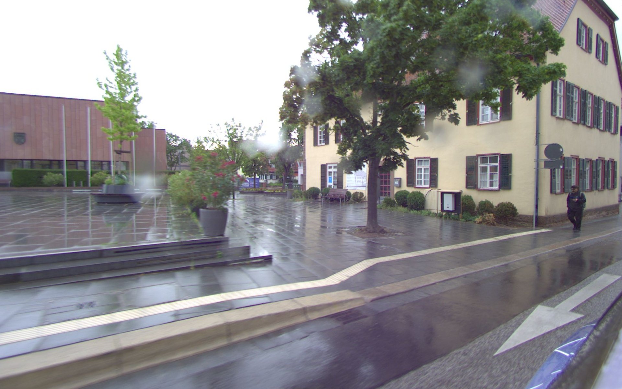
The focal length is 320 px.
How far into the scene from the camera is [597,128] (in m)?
16.2

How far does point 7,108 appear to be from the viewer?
33.7m

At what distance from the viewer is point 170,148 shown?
66422 millimetres

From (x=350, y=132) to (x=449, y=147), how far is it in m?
7.35

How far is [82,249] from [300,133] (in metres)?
28.2

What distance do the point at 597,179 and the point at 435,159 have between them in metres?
8.00

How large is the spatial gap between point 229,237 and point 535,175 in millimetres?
12608

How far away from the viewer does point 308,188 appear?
81.0ft

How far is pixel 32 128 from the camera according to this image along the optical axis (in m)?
34.6

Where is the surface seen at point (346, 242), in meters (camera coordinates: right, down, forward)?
(1.04, 1.33, 8.55)

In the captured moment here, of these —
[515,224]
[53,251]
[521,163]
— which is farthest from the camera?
[521,163]

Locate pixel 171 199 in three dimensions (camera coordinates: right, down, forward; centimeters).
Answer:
(-434, 27, 1031)

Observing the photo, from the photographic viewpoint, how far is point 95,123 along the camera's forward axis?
36870 millimetres

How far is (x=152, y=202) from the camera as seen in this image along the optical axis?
50.4 feet

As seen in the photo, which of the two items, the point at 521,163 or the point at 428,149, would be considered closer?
the point at 521,163

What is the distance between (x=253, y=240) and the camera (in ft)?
25.8

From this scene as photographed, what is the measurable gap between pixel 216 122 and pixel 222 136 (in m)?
1.19

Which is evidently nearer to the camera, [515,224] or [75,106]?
[515,224]

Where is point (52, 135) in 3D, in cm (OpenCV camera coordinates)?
(-2788, -578, 3532)

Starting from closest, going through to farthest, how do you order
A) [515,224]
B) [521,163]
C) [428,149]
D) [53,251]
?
[53,251], [515,224], [521,163], [428,149]

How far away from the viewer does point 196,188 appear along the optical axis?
6.88 m

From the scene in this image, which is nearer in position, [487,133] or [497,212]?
[497,212]

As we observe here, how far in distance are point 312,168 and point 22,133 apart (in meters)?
32.0
